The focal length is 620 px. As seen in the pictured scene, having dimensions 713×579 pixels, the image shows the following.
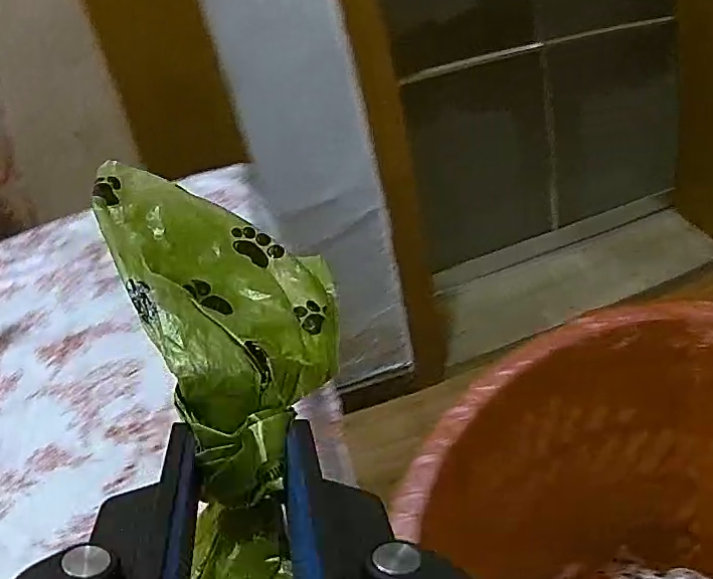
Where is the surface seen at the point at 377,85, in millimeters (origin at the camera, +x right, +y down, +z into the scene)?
(40, -315, 933)

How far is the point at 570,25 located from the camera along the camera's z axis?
50.70 inches

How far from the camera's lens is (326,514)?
0.297ft

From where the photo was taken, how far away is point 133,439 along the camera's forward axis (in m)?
0.285

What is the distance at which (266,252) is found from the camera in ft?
0.464

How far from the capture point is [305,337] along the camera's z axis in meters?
0.132

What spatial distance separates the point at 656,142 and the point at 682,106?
128 millimetres

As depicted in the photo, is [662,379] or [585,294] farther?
[585,294]

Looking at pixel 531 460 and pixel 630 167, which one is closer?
pixel 531 460

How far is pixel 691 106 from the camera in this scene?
1406 mm

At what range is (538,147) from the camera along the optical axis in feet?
4.681

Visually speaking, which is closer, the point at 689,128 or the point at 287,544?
the point at 287,544

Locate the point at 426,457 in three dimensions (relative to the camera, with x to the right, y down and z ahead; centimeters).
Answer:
(3.2, 7.2, 26.0)

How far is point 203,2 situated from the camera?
802 millimetres

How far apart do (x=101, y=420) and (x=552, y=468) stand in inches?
9.83

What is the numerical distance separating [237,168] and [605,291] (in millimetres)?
1147

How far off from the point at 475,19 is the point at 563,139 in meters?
0.387

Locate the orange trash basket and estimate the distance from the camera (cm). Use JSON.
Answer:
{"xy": [695, 437], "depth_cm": 32.0}
